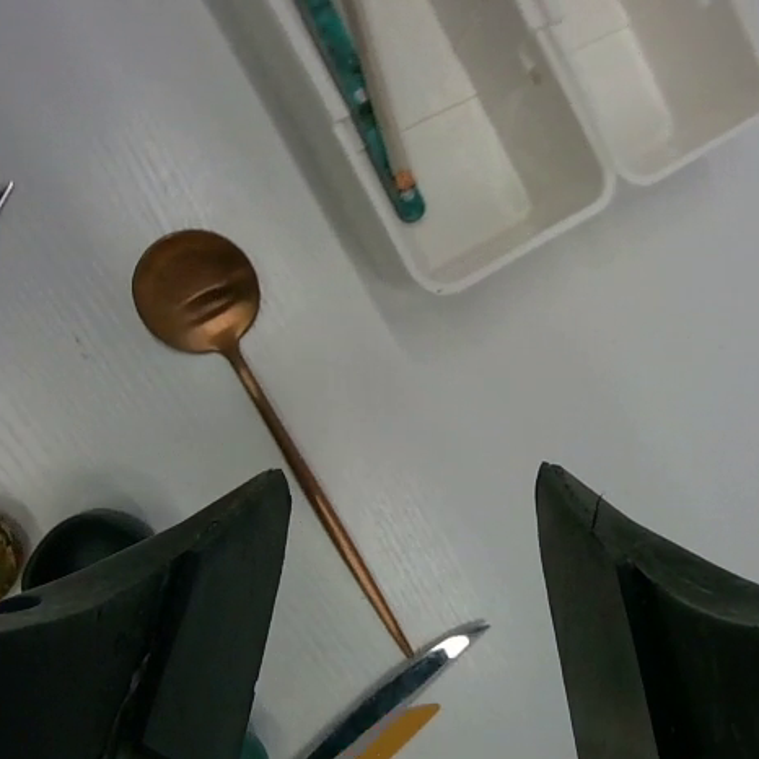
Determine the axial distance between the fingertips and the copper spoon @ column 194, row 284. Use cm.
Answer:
11.3
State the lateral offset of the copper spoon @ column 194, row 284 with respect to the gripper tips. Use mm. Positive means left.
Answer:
88
